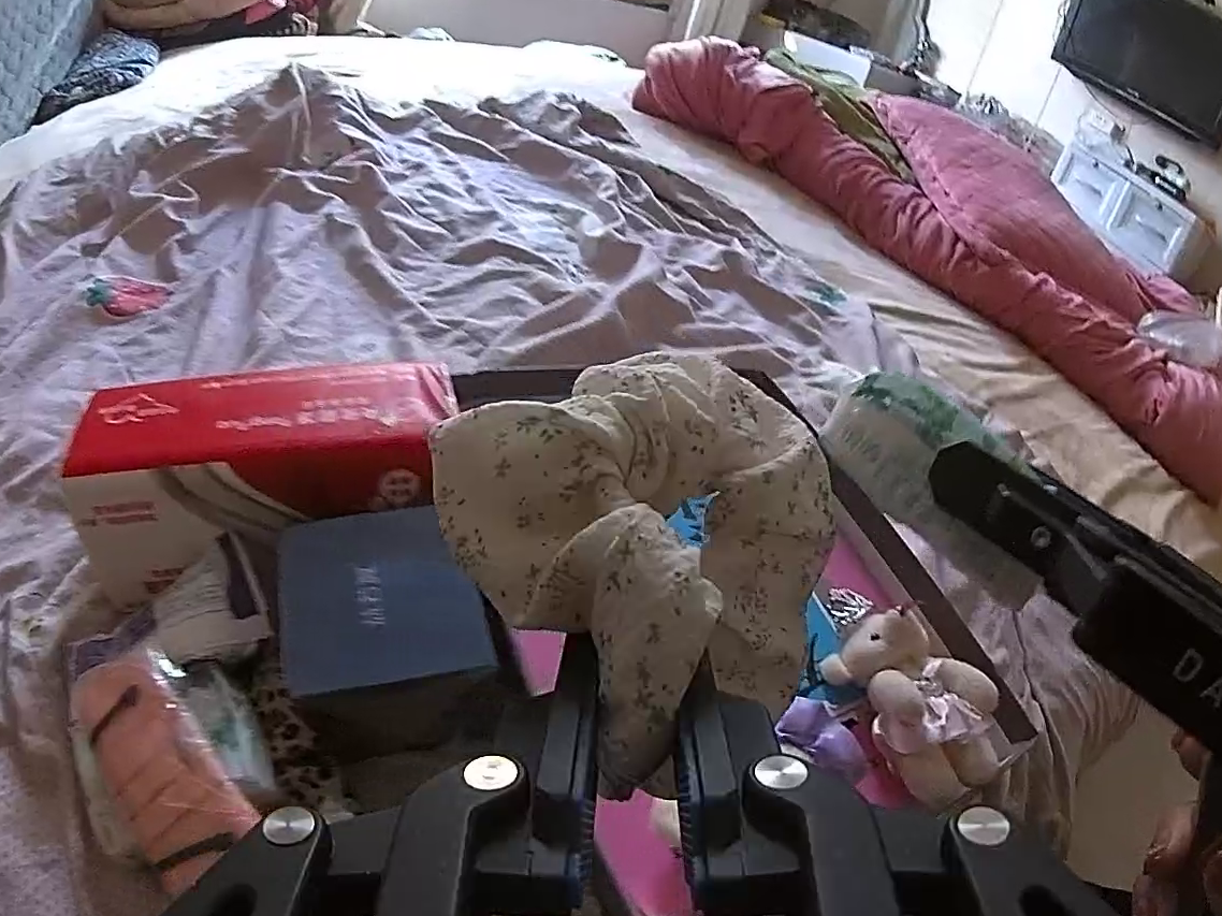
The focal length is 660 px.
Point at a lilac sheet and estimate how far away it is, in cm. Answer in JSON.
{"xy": [377, 219], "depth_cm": 53.7}
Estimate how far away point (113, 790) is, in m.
0.14
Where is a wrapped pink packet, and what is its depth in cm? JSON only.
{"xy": [150, 755], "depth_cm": 15.1}
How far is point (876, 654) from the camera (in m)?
0.29
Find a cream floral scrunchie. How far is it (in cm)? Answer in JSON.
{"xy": [634, 507], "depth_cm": 10.5}
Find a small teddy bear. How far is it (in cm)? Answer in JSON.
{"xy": [915, 691], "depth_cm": 26.0}
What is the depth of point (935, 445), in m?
0.16
